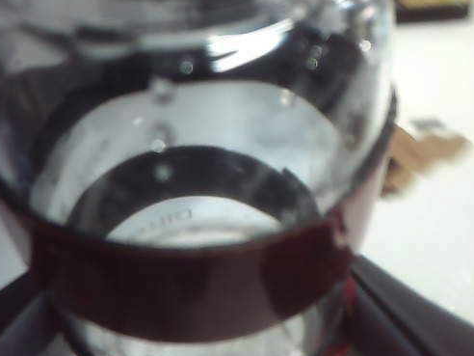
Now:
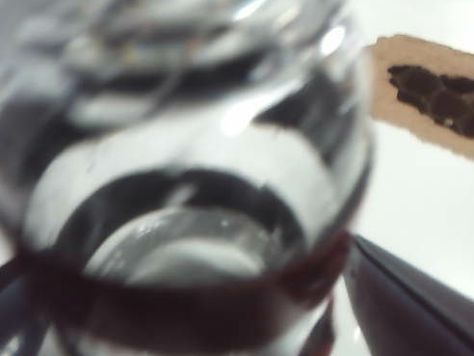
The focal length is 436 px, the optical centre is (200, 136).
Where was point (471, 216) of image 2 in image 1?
out of view
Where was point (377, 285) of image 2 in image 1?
on the gripper
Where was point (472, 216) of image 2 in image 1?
out of view
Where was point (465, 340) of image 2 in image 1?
on the gripper
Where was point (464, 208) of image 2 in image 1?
out of view
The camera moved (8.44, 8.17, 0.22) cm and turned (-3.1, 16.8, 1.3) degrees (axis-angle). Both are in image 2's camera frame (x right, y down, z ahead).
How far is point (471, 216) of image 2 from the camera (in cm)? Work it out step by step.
In image 1: out of view, so can't triangulate
Depth ≈ 18.3 cm
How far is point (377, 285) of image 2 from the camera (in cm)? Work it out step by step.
In image 1: it moves with the camera, so can't triangulate
Depth ≈ 7.8 cm
